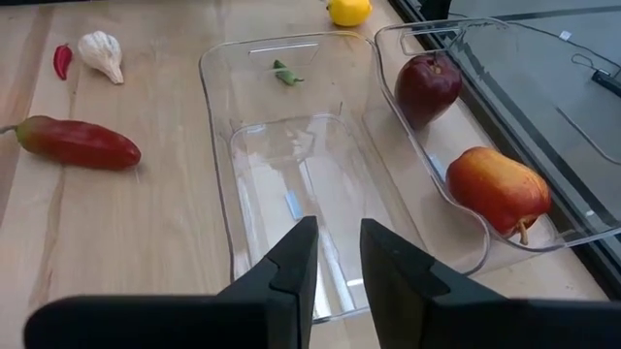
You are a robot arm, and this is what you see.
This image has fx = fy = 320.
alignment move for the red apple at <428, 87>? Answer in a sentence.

Aligning the claw with the red apple at <428, 87> in the gripper's frame takes 11.3 centimetres to the right and 2.7 centimetres up.

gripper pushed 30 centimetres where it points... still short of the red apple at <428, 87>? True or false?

False

